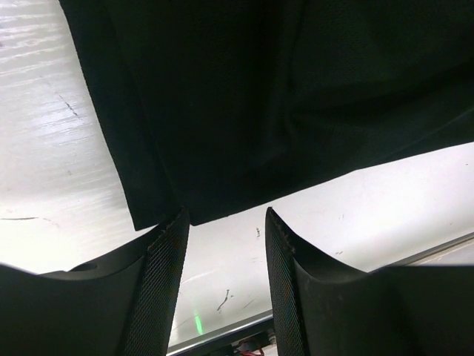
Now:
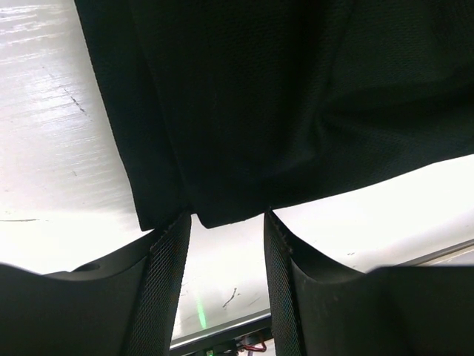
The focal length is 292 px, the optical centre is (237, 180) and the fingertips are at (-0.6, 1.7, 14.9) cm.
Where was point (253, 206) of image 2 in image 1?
[237, 202]
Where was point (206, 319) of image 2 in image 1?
[202, 323]
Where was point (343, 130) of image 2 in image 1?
[309, 126]
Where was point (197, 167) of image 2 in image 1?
[181, 165]
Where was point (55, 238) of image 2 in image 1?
[52, 237]
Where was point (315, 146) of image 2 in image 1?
[286, 142]
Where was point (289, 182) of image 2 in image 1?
[267, 178]
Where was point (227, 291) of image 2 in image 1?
[221, 292]
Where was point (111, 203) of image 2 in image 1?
[103, 201]
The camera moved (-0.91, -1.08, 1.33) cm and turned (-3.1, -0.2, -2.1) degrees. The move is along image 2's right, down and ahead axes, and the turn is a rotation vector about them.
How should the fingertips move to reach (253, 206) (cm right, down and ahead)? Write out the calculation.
Same point in image 1: (237, 202)
Lens distortion: small
With the camera's turn undone = (237, 202) rotated by (3.1, 0.2, 2.1) degrees = (238, 186)
Shift in y = 186 - 206 = -20 px
Pixels from centre = 186 - 180 = 6 px
Depth = (focal length * move down - pixels from centre * move ahead) / shift = (292 * (-1.08) - 6 * 1.33) / (-20) = (-315.36 - 7.98) / (-20) = -323.34 / (-20) = 16.2 cm
Right of the camera = (x - centre x) * depth / focal length = (253 - 237) * 16.2 / 292 = 0.9 cm
Down from the camera = (y - centre y) * depth / focal length = (206 - 180) * 16.2 / 292 = 1.4 cm
Offset = (right, down, depth) - fingertips = (0.9, 1.4, 16.2) - (-0.6, 1.7, 14.9) = (1.5, -0.3, 1.3) cm
If I closed now, would that point be between the fingertips? maybe
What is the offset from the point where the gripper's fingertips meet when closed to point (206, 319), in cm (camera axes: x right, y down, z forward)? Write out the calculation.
Same point in image 1: (202, 323)
Lens distortion: small
With the camera's turn undone = (202, 323) rotated by (3.1, 0.2, 2.1) degrees = (199, 303)
Shift in y = 303 - 319 = -16 px
Pixels from centre = 303 - 180 = 123 px
Depth = (focal length * move down - pixels from centre * move ahead) / shift = (292 * (-1.08) - 123 * 1.33) / (-16) = (-315.36 - 163.59) / (-16) = -478.95 / (-16) = 29.9 cm
Right of the camera = (x - centre x) * depth / focal length = (206 - 237) * 29.9 / 292 = -3.2 cm
Down from the camera = (y - centre y) * depth / focal length = (319 - 180) * 29.9 / 292 = 14.2 cm
Offset = (right, down, depth) - fingertips = (-3.2, 14.2, 29.9) - (-0.6, 1.7, 14.9) = (-2.6, 12.5, 15.0) cm
If I closed now, would that point be between the fingertips? no
